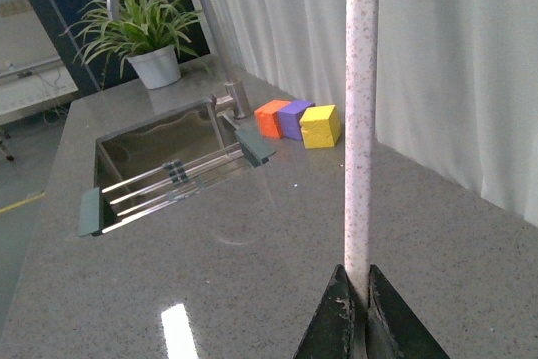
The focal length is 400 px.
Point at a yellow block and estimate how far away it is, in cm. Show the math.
Pixel: (320, 120)
Edge pixels: (318, 106), (322, 147)
Apparent span = sqrt((322 - 318)**2 + (147 - 106)**2) = 41 px
Real span ~ 8.0 cm
Distance = focal length * real span / apparent span = 400 * 8.0 / 41 = 78.0 cm
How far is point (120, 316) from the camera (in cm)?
49.8
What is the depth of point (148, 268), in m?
0.569
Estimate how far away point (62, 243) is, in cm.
68.0
